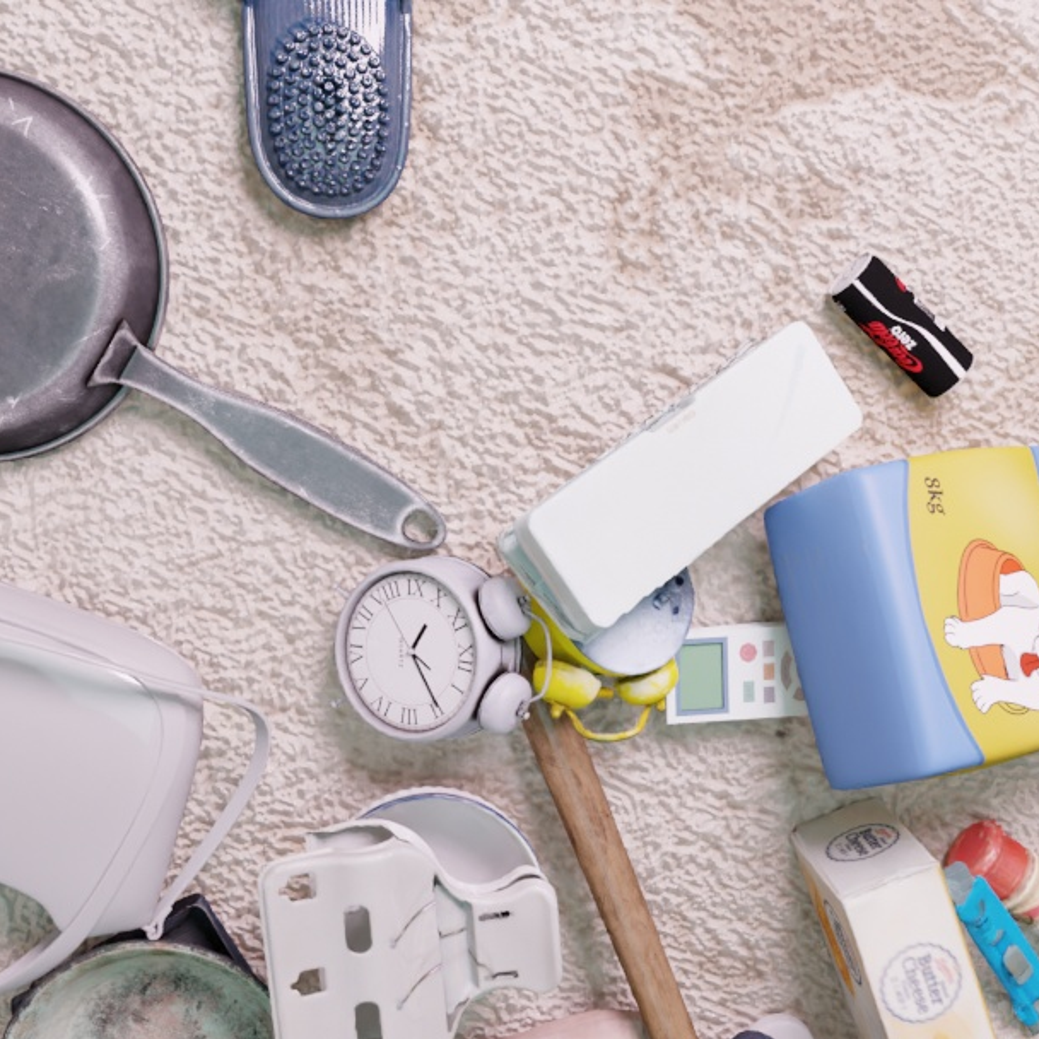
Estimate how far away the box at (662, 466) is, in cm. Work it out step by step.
Opposite edges: (532, 593), (833, 362)
Actual span ≈ 18.6 cm
Apparent span = √((833 − 532)² + (593 − 362)²) = 379 px
Focal length ≈ 1570 px
Distance from the camera = focal length × actual span / apparent span = 1570 × 18.6 / 379 = 77.1 cm
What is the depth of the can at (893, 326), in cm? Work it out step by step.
Opposite edges: (849, 271), (957, 384)
Actual span ≈ 8.1 cm
Apparent span = √((957 − 849)² + (384 − 271)²) = 156 px
Distance from the camera = focal length × actual span / apparent span = 1570 × 8.1 / 156 = 81.5 cm
